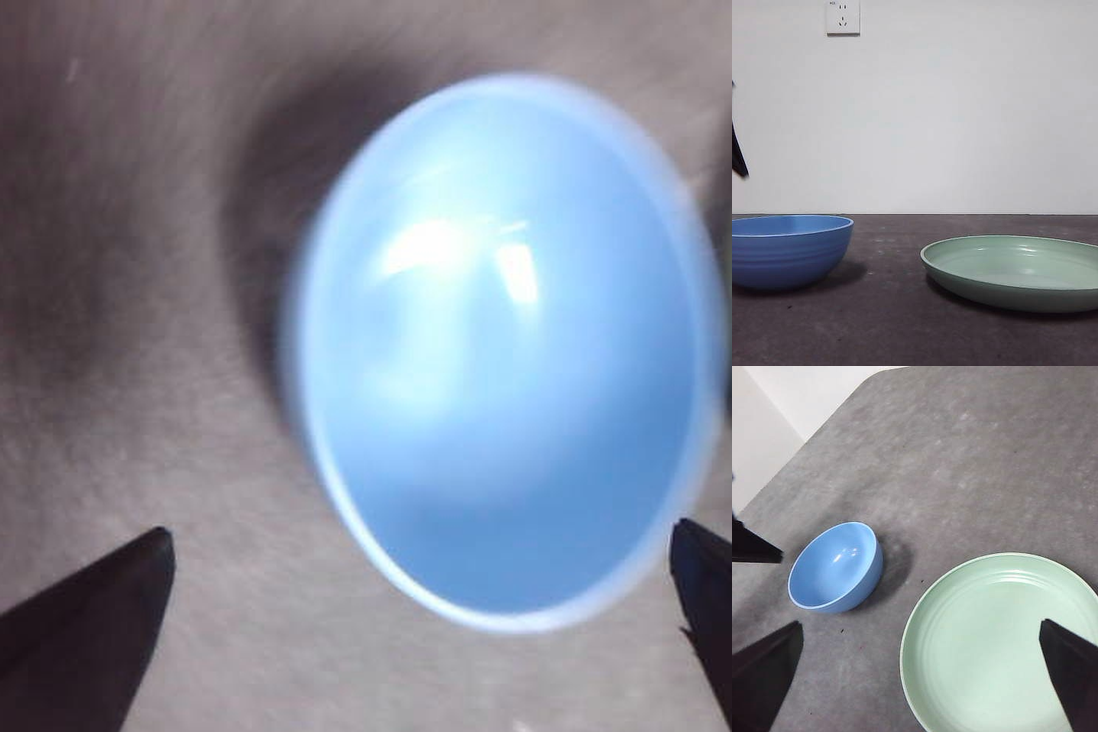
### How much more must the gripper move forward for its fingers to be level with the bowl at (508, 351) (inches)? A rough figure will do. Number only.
5

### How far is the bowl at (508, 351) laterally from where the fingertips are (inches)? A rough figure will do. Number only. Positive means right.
1

